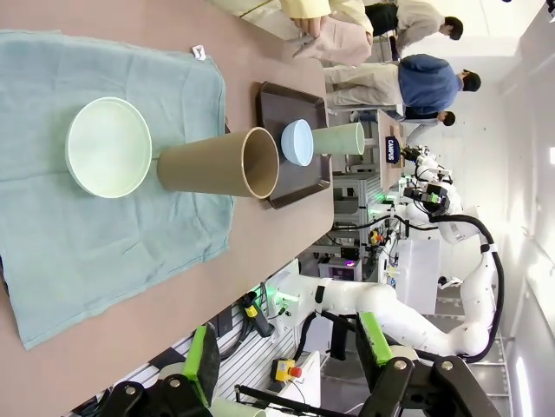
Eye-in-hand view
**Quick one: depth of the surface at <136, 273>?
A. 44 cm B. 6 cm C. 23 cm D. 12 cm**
A.

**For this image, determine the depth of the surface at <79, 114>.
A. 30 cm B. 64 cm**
A.

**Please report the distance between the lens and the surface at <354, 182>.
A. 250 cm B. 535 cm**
A.

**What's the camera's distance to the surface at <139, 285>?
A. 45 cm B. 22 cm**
A.

